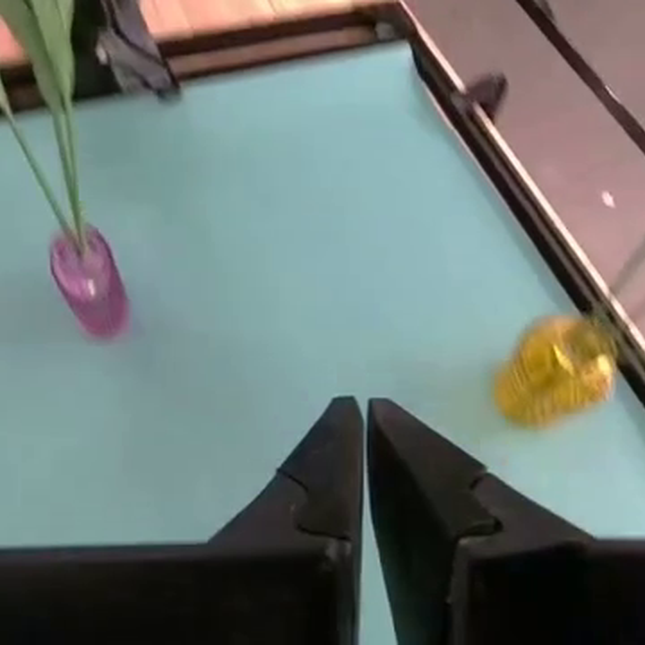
What's the distance to the purple vase at pixel [86, 276] from the camera position (centimeters)? No need to be exact. Return JSON.
Answer: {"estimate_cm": 42}
Can I get the width of the purple vase at pixel [86, 276] (centimeters)? No need to be exact. Return JSON.
Answer: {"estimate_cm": 4}
